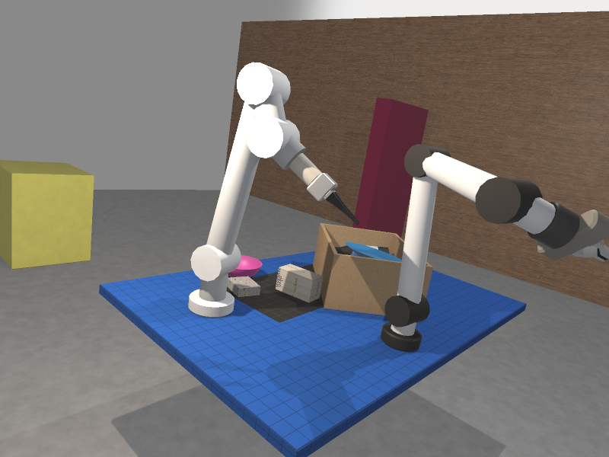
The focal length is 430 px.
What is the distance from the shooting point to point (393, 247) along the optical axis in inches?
64.29

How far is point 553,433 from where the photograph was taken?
6.289 feet

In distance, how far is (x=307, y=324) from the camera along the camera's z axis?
3.811 feet

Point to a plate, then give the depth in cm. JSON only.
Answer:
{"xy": [371, 252], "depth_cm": 148.6}

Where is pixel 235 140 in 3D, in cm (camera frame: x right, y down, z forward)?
(-16.5, -21.0, 102.9)

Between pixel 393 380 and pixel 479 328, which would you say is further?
pixel 479 328

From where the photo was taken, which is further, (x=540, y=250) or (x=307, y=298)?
(x=307, y=298)

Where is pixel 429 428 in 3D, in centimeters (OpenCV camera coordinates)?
(52.7, 84.0, 181.2)

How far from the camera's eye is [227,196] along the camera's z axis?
1053mm

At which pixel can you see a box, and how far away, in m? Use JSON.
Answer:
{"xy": [299, 282], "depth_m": 1.316}

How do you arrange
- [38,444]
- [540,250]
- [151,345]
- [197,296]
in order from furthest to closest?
[151,345], [38,444], [197,296], [540,250]

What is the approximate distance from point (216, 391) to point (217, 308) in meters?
0.29

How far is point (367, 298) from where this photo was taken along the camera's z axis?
1288 mm

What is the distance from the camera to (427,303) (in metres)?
1.12

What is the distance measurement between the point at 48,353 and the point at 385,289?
1.55 metres

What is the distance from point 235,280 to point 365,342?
439 mm

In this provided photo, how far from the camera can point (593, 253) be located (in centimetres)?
78.3

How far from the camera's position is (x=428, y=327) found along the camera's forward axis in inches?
49.91

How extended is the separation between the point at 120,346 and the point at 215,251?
1274 mm
